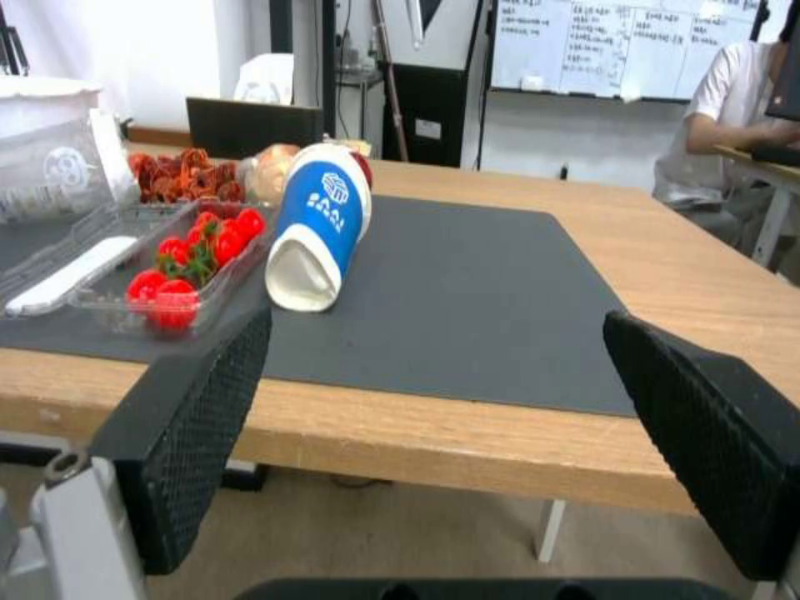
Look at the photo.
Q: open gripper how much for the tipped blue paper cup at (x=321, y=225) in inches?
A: 3.1 inches
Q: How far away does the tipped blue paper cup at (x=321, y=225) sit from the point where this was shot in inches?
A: 12.7 inches
